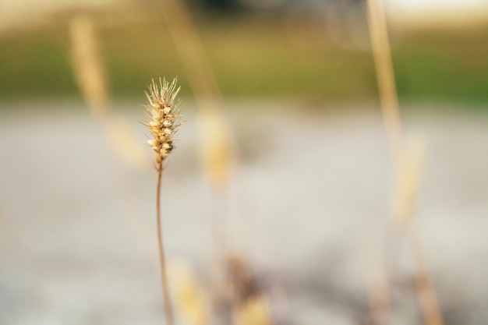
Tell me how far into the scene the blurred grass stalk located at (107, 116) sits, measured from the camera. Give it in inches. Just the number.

16.0

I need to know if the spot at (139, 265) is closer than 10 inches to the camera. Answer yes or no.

No

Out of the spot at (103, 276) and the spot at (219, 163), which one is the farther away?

spot at (103, 276)

